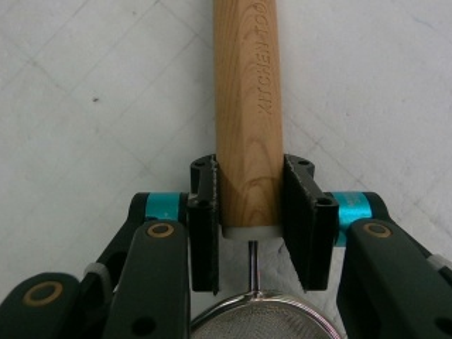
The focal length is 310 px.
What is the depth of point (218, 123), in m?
0.090
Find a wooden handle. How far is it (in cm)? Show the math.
Location: (245, 27)
Edges: (217, 120), (281, 119)
Size in pixels = √((281 − 217)² + (120 − 119)²) = 64 px
Physical size ≈ 1.8 cm
Depth = focal length × physical size ÷ size in pixels = 310 × 1.8 ÷ 64 = 8.7 cm
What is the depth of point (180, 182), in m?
0.108
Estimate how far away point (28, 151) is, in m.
0.110
